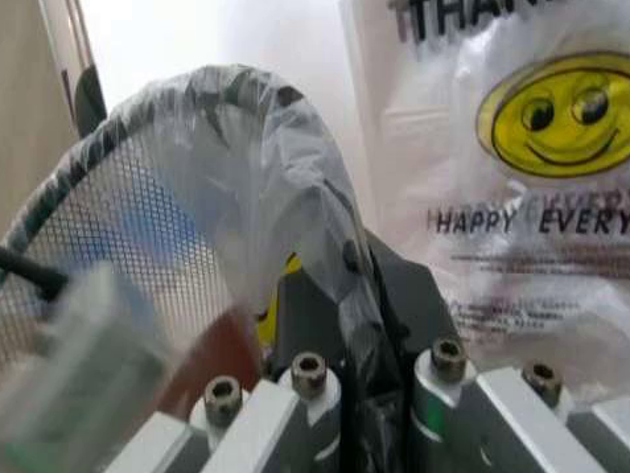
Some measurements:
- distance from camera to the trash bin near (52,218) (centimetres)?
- 19.5 centimetres
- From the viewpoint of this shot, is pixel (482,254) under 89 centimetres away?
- Yep
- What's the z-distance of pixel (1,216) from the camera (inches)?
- 74.7 inches
